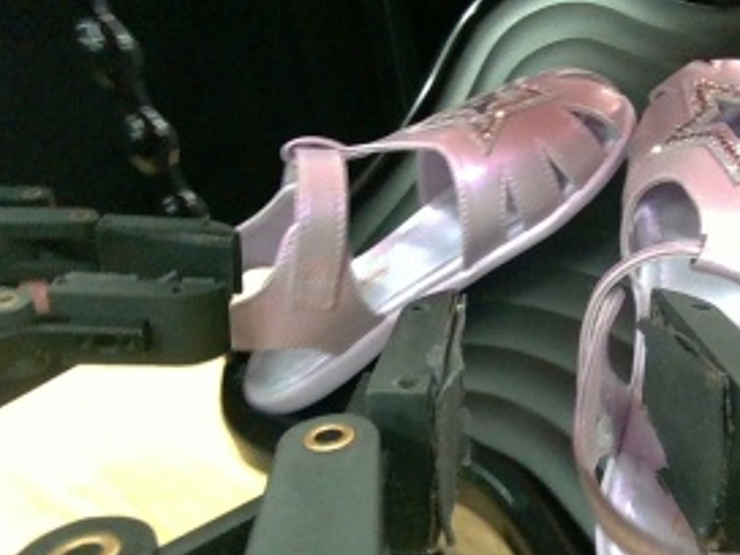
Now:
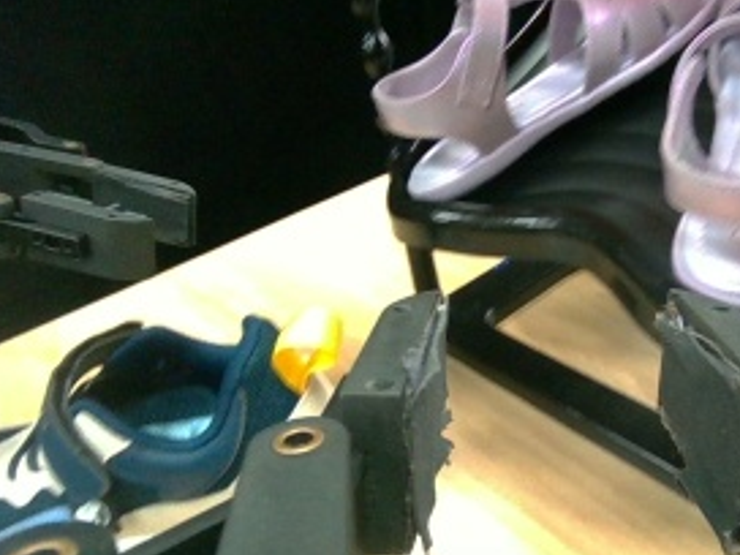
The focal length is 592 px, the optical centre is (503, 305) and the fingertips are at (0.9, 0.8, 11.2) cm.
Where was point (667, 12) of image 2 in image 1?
[562, 163]
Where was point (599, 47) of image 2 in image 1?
[478, 213]
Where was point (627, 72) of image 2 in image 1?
[517, 240]
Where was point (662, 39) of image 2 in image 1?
[558, 199]
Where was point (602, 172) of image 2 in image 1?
[493, 366]
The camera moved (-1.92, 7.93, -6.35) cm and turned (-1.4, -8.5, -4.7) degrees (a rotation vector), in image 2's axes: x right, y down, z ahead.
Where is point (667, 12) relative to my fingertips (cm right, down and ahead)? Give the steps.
Match in image 1: (562, 163)
Lens distortion: small
With the camera's turn undone = (562, 163) rotated by (1.4, 8.5, 4.7) degrees = (666, 153)
Disparity in y = 153 - 12 = 141 px
Pixels from centre = 153 - 305 = -152 px
Depth = (focal length * move down - pixels from centre * move ahead) / disparity = (592 * 7.93 - (-152) * (-6.35)) / 141 = (4694.56 - 965.2) / 141 = 3729.36 / 141 = 26.4 cm
Right of the camera ~ 7.4 cm
Down from the camera ~ -13.2 cm
From the fingertips = (right, down, depth) - fingertips = (7.4, -13.2, 26.4) - (0.9, 0.8, 11.2) = (6.5, -14.0, 15.2) cm
Between the fingers? no
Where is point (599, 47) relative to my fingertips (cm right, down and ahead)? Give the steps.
Match in image 1: (478, 213)
Lens distortion: small
With the camera's turn undone = (478, 213) rotated by (1.4, 8.5, 4.7) degrees = (574, 199)
Disparity in y = 199 - 47 = 152 px
Pixels from centre = 199 - 305 = -106 px
Depth = (focal length * move down - pixels from centre * move ahead) / disparity = (592 * 7.93 - (-106) * (-6.35)) / 152 = (4694.56 - 673.1) / 152 = 4021.46 / 152 = 26.5 cm
Right of the camera = (x - centre x) * depth / focal length = (599 - 503) * 26.5 / 592 = 4.3 cm
Down from the camera = (y - centre y) * depth / focal length = (47 - 305) * 26.5 / 592 = -11.5 cm
From the fingertips = (right, down, depth) - fingertips = (4.3, -11.5, 26.5) - (0.9, 0.8, 11.2) = (3.4, -12.3, 15.3) cm
Between the fingers? no
